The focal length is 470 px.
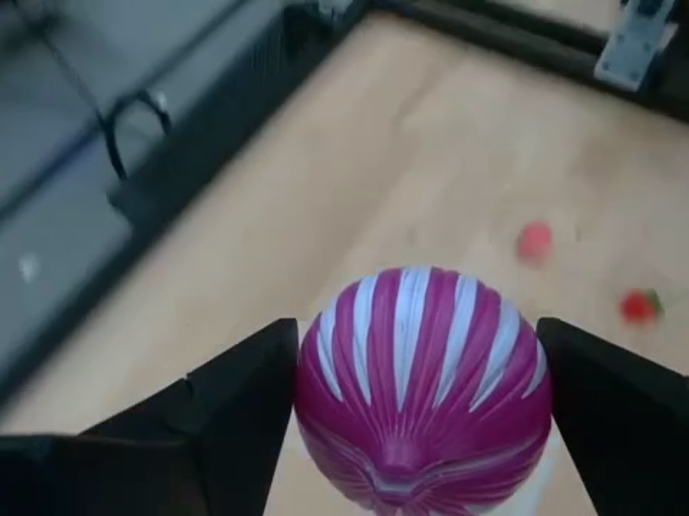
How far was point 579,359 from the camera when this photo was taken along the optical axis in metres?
0.084

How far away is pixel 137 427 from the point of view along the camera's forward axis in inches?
2.39

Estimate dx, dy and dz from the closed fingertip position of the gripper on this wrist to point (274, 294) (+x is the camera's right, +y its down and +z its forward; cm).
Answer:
(-7.8, 1.2, 30.2)

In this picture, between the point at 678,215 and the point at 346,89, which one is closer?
the point at 678,215

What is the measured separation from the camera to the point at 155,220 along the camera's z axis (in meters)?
0.435

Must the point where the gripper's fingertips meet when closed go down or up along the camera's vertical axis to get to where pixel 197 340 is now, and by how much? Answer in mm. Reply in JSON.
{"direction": "down", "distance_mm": 49}

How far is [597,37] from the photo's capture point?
0.514 meters

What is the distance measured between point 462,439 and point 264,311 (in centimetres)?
33.9

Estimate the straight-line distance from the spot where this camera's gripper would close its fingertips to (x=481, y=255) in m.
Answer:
0.322

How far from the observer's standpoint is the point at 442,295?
86mm

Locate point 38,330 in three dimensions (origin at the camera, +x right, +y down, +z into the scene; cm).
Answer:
(-24.7, 5.9, 39.3)

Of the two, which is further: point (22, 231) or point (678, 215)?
point (22, 231)

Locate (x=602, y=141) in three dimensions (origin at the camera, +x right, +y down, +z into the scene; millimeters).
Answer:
(269, -122, 465)

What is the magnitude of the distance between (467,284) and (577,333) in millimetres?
26

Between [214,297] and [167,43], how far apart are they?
5.881 ft

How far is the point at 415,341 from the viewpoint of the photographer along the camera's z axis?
0.265 feet

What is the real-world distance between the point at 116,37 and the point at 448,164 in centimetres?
193.2

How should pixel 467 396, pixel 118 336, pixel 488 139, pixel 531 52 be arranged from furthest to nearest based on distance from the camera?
pixel 531 52
pixel 488 139
pixel 118 336
pixel 467 396

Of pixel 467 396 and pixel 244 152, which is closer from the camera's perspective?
pixel 467 396

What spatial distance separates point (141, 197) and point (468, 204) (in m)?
0.334

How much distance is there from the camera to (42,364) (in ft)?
1.276

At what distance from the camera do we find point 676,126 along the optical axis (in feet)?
1.535

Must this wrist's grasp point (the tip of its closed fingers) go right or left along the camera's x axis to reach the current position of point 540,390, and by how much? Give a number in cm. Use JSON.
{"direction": "right", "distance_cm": 1.7}

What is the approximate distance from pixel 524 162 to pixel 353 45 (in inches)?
10.01

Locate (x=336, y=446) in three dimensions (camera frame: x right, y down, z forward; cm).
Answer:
(-0.1, 3.4, 8.4)

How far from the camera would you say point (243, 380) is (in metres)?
0.075

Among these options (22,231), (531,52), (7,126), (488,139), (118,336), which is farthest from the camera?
(7,126)
